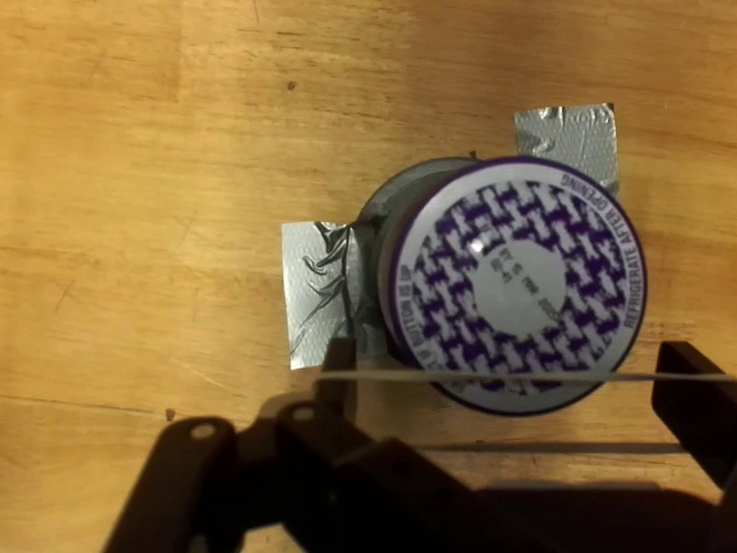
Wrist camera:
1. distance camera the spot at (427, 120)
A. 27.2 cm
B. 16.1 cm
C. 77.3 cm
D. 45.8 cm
A
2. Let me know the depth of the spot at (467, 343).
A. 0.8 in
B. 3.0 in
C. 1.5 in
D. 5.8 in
D
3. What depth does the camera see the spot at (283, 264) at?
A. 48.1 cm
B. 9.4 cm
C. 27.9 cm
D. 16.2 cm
C
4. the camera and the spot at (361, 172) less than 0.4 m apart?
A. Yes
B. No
A
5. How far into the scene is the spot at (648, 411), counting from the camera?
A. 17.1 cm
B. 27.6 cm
B
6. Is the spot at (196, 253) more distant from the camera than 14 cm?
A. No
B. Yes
B
